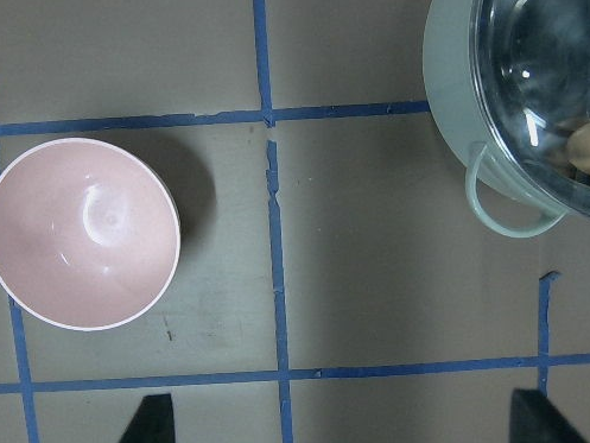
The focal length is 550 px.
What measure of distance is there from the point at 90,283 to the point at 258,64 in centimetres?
23.4

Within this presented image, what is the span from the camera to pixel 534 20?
41.1 centimetres

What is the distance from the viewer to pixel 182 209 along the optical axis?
484mm

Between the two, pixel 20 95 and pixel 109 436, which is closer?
pixel 20 95

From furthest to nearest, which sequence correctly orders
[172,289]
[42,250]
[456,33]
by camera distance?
1. [172,289]
2. [42,250]
3. [456,33]

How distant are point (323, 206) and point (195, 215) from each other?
0.113 metres

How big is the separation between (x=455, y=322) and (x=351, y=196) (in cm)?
15.0

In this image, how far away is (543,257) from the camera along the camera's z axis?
49.1 cm

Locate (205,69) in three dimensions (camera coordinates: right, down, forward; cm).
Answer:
(-7.5, -12.8, 46.0)

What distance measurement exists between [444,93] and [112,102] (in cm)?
27.3

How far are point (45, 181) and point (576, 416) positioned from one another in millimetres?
519

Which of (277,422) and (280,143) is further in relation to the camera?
(277,422)

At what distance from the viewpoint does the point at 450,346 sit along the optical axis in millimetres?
507

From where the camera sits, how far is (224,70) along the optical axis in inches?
18.12

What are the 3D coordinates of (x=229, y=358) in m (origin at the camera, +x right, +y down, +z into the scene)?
(-0.060, 0.126, 0.510)

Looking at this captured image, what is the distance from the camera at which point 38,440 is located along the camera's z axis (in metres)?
0.527

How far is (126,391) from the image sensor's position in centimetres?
51.7

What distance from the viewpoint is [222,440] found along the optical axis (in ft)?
1.726

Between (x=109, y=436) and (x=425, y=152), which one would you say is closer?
(x=425, y=152)

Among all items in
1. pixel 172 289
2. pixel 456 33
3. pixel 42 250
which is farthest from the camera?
pixel 172 289

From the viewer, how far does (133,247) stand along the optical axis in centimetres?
47.8

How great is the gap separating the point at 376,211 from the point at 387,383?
162 millimetres

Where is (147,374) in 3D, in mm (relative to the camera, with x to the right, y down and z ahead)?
(-136, 142, 514)
